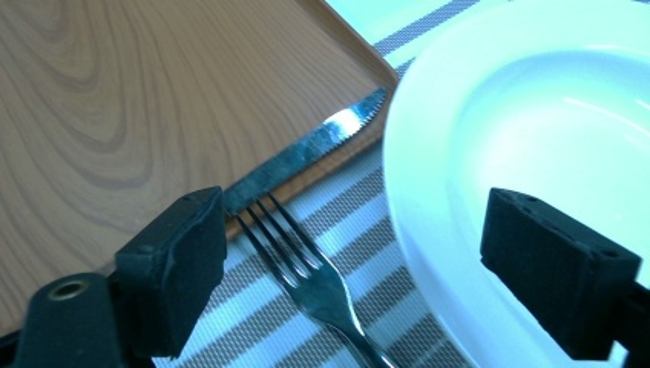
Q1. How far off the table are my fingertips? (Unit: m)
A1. 0.049 m

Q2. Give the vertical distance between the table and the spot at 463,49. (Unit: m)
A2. 0.032 m

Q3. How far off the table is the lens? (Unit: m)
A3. 0.156 m

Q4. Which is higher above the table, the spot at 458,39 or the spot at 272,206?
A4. the spot at 458,39

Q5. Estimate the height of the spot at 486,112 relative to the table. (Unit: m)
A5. 0.015 m

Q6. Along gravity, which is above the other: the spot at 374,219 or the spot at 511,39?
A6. the spot at 511,39

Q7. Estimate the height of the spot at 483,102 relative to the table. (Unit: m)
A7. 0.020 m

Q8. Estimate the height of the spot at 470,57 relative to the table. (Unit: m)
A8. 0.031 m

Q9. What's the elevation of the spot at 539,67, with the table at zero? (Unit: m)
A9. 0.021 m

